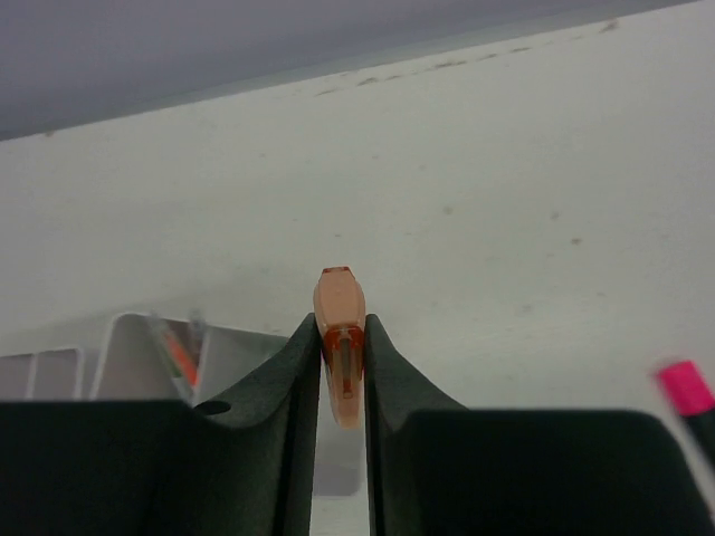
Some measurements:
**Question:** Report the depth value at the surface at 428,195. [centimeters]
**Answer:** 38.2 cm.

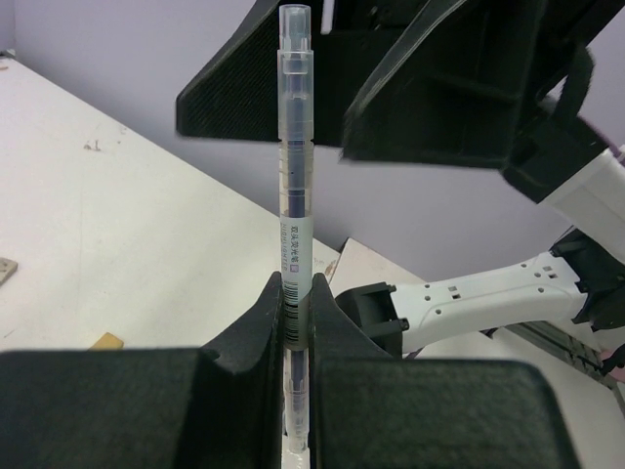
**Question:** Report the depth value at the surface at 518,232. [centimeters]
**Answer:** 63.3 cm.

